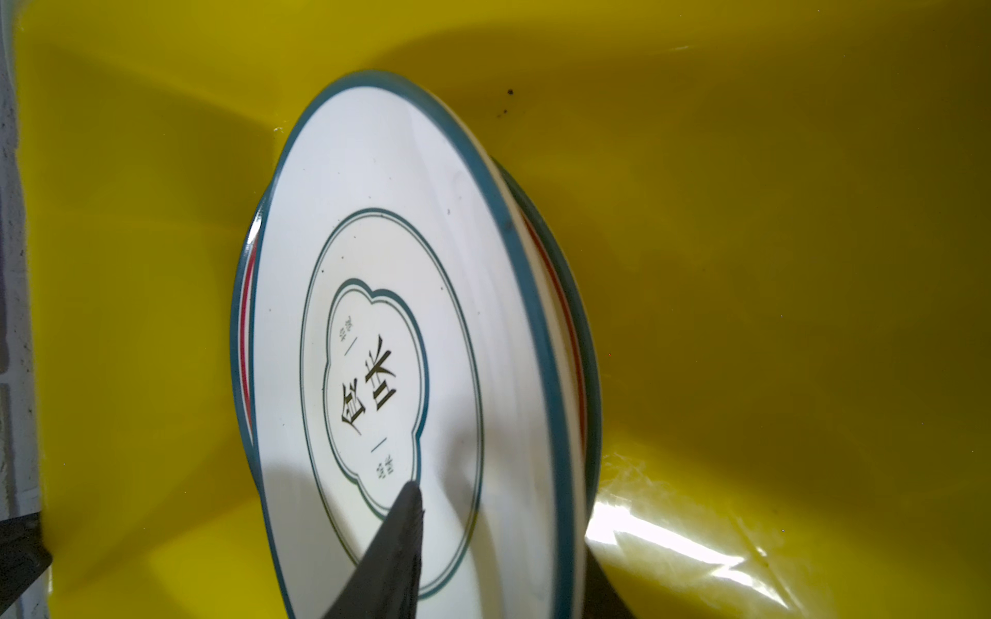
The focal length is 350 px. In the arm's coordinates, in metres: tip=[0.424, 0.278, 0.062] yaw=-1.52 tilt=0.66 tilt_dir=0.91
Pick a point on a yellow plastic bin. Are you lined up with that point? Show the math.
Yellow plastic bin: at (748, 153)
Where the gripper would land if it went straight down: (483, 487)
Offset right in the image ≈ 0.063 m
Offset up in the image ≈ 0.088 m
Image right, in the arm's axes = (cos(yaw), sin(yaw)) = (cos(-1.52), sin(-1.52)) = (0.051, -0.999)
Image up, in the arm's axes = (-sin(yaw), cos(yaw)) = (0.999, 0.051)
Move = offset right × image right + offset up × image up = 0.063 × (0.051, -0.999) + 0.088 × (0.999, 0.051) = (0.091, -0.058) m
Target = tip + move = (0.424, 0.278) + (0.091, -0.058) = (0.515, 0.220) m
Length of the move = √(0.091² + (-0.058)²) = 0.108 m
Lined up (within 0.02 m)? 0.108 ≥ 0.02, so no
